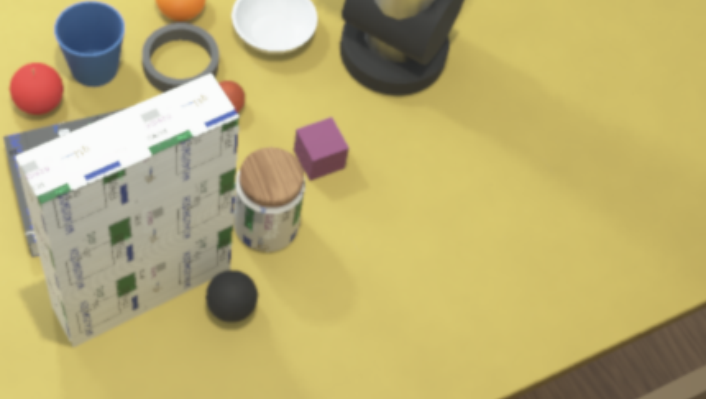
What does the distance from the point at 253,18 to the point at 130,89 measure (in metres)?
0.19

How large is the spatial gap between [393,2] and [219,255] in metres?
0.35

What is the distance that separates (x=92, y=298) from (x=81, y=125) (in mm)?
255

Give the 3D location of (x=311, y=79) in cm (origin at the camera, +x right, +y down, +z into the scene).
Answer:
(-5.2, -14.9, 144.7)

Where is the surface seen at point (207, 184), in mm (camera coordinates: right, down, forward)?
(-139, -14, 1109)

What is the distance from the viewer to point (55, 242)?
1036 mm

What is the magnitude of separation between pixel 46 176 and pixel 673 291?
2.434 feet

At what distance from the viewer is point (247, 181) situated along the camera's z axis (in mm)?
1232

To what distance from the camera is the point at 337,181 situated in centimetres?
137.9

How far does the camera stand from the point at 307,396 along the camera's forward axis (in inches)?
49.00

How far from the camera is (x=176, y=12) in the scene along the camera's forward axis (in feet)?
4.70

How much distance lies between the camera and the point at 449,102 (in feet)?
4.77

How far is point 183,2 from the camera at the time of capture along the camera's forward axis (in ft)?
4.67

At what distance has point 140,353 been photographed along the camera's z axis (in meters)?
1.25

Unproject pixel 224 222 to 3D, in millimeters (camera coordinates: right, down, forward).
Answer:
(-132, 23, 1196)

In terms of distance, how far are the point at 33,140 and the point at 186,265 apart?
25.0cm

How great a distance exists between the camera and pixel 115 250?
1.11 meters
